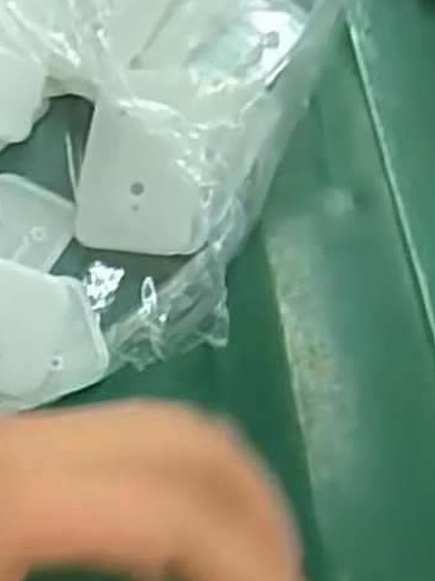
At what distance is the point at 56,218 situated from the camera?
0.351 metres

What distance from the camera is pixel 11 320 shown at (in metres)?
0.318

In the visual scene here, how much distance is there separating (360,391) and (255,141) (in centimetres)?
9.6

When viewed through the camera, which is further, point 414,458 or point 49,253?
point 49,253

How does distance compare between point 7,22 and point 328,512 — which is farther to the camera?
point 7,22

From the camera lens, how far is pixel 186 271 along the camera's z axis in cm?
34.0

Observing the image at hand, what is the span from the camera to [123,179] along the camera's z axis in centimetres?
34.0

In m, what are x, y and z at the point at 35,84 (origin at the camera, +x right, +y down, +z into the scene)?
(-0.067, -0.076, 0.349)

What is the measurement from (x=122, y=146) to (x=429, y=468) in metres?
0.152

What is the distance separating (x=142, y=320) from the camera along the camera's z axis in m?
0.332

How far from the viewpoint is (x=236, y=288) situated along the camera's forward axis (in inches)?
13.26

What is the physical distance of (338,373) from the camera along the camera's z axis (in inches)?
12.69

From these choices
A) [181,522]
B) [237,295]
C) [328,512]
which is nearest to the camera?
[181,522]

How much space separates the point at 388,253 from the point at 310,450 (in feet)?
0.248

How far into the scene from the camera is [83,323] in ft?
1.075

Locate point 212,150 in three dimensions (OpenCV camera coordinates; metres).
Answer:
(-0.002, -0.050, 0.341)

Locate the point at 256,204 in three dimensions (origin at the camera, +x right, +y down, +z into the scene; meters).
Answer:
(0.014, -0.030, 0.343)

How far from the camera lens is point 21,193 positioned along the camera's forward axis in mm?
359

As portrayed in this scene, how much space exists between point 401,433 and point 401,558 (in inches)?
1.61

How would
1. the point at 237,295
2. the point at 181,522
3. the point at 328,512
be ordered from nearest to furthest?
1. the point at 181,522
2. the point at 328,512
3. the point at 237,295

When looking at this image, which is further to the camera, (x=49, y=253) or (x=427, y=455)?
(x=49, y=253)

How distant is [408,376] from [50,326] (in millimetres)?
122
